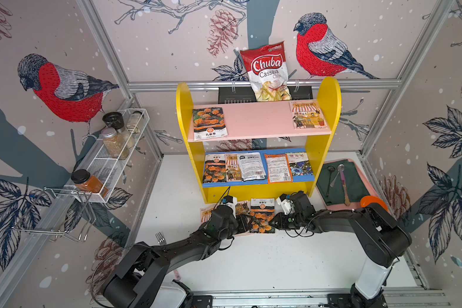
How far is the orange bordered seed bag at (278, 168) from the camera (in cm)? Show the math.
Opposite edges: (266, 169), (290, 166)
Actual size ~ 10.8 cm
Apparent size = sqrt((290 - 266)**2 + (169 - 166)**2) = 24 px
Focal length ~ 210 px
Depth = focal length * actual size / apparent size = 210 * 10.8 / 24 = 94.5 cm
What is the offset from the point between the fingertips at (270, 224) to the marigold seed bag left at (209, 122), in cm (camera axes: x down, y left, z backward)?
-40.6, 23.5, 16.9
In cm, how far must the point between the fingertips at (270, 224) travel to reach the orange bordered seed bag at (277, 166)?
26.0
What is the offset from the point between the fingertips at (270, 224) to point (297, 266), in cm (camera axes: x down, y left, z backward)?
14.3, -9.7, 9.8
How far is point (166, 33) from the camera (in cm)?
81.9
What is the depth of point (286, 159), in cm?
100.1
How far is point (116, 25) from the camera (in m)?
0.785
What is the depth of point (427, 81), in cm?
83.2
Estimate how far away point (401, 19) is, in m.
0.785
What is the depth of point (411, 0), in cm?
74.0
